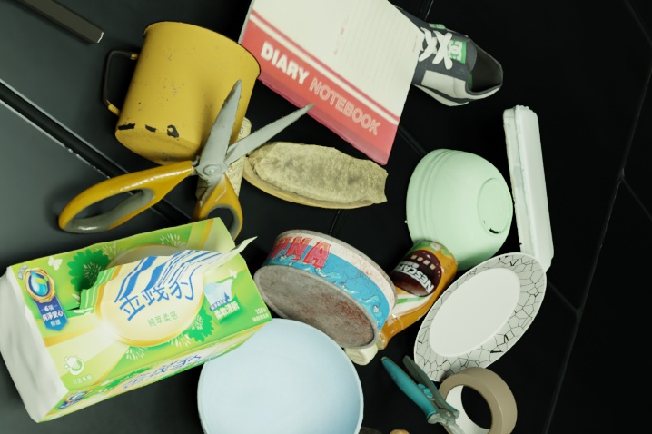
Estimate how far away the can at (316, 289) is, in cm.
78.2
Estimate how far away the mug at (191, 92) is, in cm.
68.9
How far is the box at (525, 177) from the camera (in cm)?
105.7
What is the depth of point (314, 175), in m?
0.81
